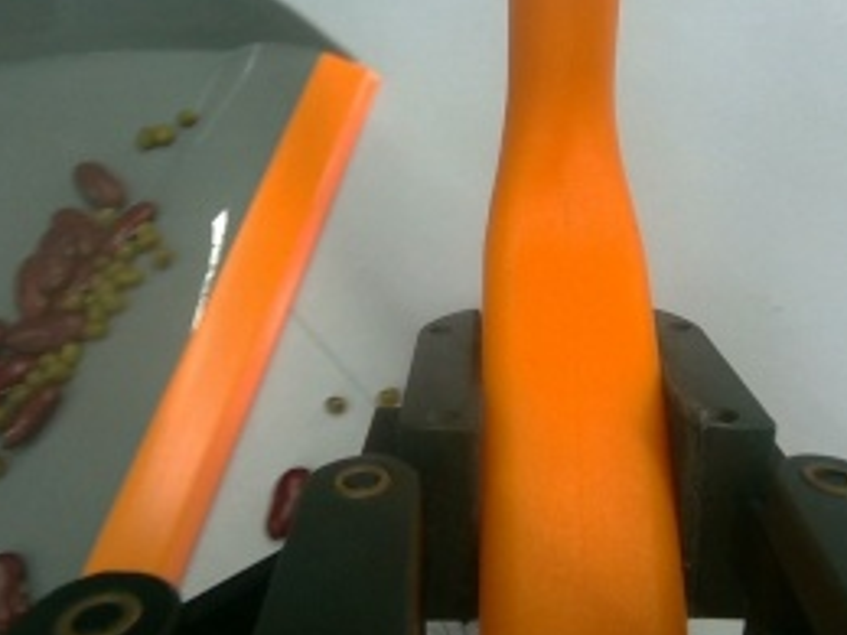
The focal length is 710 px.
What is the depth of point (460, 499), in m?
0.08
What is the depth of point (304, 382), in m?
0.16
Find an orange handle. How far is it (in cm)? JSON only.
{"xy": [584, 617], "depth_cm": 7.2}
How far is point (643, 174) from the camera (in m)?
0.19
